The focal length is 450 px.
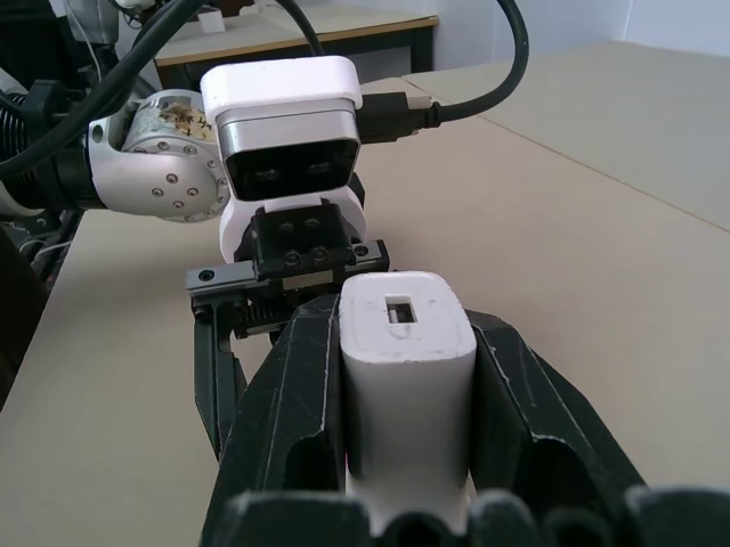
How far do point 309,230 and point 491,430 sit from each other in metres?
0.120

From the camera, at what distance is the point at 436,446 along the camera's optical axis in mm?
75

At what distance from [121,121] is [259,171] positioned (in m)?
0.137

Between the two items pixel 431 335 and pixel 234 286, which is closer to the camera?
pixel 431 335

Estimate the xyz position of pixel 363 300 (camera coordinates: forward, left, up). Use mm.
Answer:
(84, -1, -5)

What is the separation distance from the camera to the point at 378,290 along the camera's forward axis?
86 mm

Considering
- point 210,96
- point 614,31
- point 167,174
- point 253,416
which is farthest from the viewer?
point 614,31

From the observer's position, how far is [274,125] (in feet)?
0.421

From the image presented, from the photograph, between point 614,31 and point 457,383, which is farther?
point 614,31

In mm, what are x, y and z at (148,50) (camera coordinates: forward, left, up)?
(136, 64, 68)

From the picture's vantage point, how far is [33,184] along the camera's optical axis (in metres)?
0.229

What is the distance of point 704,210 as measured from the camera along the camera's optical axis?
310mm

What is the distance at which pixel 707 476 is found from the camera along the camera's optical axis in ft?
0.513

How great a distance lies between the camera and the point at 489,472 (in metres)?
0.069

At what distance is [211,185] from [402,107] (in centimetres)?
12.1

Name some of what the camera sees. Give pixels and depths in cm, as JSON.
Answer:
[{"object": "white charger", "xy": [405, 365], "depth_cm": 6.9}]

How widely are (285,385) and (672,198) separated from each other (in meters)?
0.362

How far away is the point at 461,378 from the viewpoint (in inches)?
2.78
